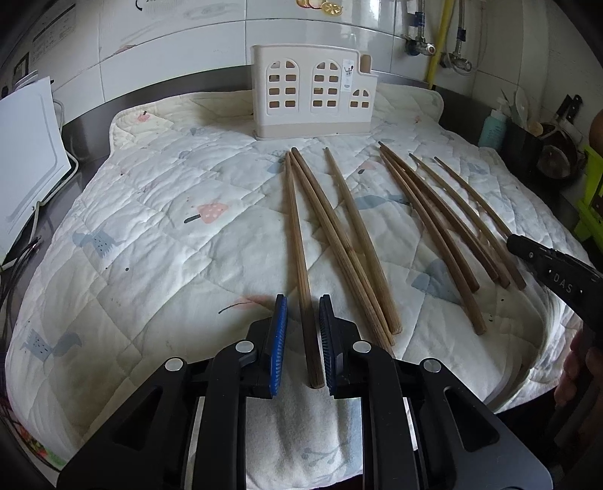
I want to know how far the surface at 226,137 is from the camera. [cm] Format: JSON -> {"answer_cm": 32.4}
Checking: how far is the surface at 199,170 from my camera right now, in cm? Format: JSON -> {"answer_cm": 24.1}
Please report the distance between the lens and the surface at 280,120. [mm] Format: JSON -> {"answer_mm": 298}
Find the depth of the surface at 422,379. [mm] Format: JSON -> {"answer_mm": 59}
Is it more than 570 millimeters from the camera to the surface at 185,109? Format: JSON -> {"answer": false}
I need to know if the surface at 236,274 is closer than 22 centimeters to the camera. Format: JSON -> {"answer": true}
